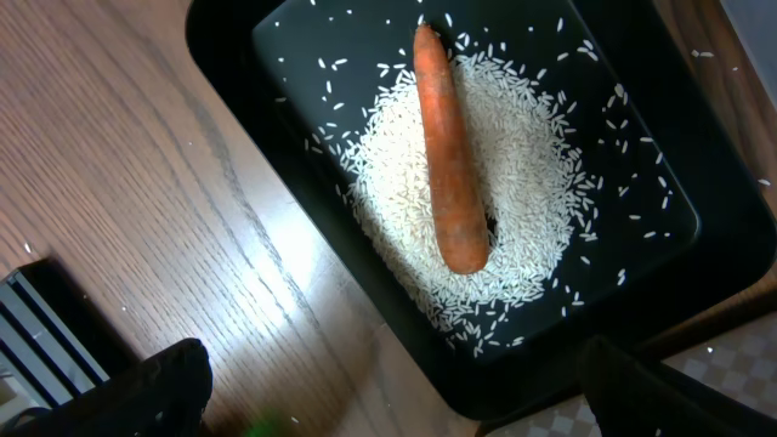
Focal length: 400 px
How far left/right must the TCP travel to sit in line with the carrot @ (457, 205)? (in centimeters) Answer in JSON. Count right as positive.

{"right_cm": 3.5}

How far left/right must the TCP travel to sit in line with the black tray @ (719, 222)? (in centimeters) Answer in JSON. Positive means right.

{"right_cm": 18.0}

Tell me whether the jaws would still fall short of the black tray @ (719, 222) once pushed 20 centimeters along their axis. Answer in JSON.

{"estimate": false}

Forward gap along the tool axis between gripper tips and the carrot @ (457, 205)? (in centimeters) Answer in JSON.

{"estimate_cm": 12.1}

